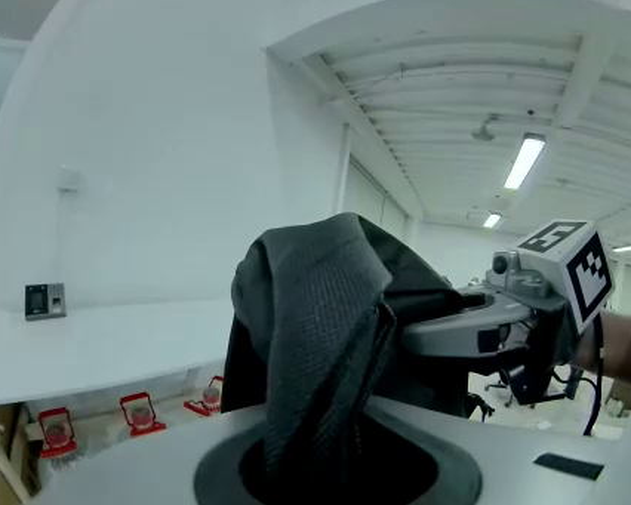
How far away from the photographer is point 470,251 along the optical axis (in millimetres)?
4646

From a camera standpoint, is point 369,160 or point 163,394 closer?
point 163,394

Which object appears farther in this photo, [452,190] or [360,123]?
[452,190]

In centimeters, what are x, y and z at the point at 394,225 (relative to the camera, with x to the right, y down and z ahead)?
(166.5, -59.5, 460.3)

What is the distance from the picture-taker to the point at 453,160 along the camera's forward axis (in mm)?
2741

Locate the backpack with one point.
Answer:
(356,313)

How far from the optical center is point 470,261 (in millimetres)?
4582

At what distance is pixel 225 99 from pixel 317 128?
2.998 ft

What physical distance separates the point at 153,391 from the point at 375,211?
357.0cm

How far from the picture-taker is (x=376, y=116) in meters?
2.27

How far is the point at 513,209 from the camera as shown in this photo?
11.291 ft

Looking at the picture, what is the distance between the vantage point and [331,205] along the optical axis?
221.9 cm

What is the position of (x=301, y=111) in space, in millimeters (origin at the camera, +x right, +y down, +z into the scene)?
(-118, -1122, 1683)

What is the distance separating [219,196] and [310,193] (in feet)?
2.84

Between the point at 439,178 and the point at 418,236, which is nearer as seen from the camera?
the point at 439,178

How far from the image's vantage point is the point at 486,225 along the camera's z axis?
4.21 m

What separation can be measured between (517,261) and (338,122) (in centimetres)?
238.1

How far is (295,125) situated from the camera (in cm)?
165.8
